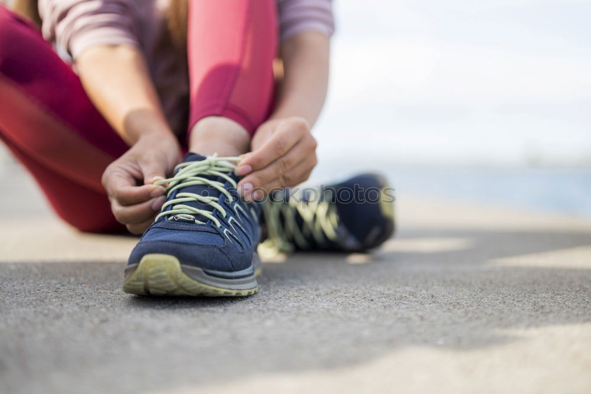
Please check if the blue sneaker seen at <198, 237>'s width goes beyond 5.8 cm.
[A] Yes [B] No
A
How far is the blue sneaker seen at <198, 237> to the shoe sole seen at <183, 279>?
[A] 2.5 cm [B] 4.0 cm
B
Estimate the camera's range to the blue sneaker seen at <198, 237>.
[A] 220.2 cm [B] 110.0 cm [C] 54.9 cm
C
